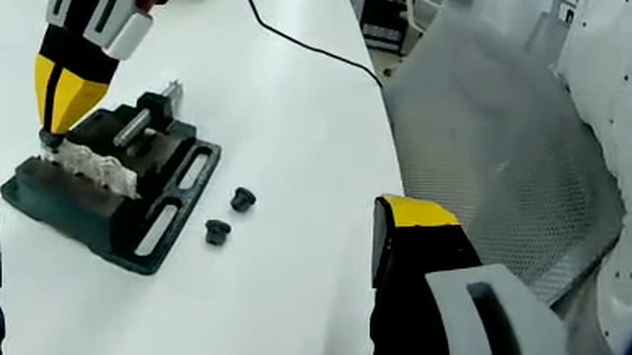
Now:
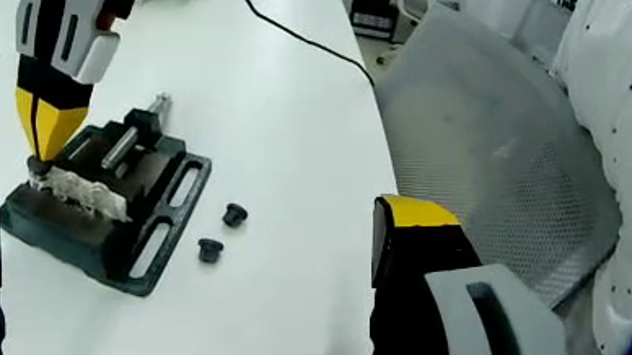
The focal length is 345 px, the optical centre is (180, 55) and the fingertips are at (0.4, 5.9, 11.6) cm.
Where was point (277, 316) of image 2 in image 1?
[282, 301]
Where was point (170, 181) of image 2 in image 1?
[179, 164]
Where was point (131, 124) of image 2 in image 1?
[144, 106]
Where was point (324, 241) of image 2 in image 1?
[330, 230]
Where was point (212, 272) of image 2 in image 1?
[217, 254]
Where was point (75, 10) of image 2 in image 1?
out of view
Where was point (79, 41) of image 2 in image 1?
[116, 15]
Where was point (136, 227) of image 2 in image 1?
[144, 205]
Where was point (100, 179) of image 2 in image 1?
[112, 154]
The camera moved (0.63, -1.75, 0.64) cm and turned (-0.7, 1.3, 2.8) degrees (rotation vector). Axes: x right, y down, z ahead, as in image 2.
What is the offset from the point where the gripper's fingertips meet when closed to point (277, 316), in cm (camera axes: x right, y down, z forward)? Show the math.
Same point in image 1: (282, 301)
Lens distortion: too large to triangulate
Estimated depth ~ 17.1 cm
Right of the camera ~ 6.4 cm
Down from the camera ~ 17.1 cm
From the fingertips = (right, down, depth) - fingertips = (6.4, 17.1, 17.1) - (0.4, 5.9, 11.6) = (6.0, 11.2, 5.5) cm
Would the fingertips close on that exact spot? no
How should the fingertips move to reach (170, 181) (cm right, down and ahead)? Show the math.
Same point in image 1: (179, 164)
Lens distortion: too large to triangulate
Estimated depth ~ 28.2 cm
Right of the camera ~ -0.9 cm
Down from the camera ~ 10.8 cm
From the fingertips = (right, down, depth) - fingertips = (-0.9, 10.8, 28.2) - (0.4, 5.9, 11.6) = (-1.3, 4.9, 16.6) cm
Would the fingertips close on that exact spot? no
